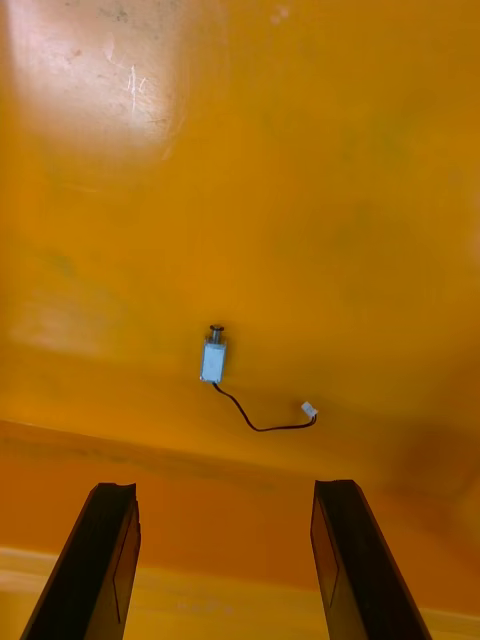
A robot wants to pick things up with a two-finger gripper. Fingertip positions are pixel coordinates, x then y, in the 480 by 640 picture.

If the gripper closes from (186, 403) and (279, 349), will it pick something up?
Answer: No

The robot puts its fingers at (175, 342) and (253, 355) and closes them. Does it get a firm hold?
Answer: Yes

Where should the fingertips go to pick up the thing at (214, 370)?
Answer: [[181, 344], [247, 357]]

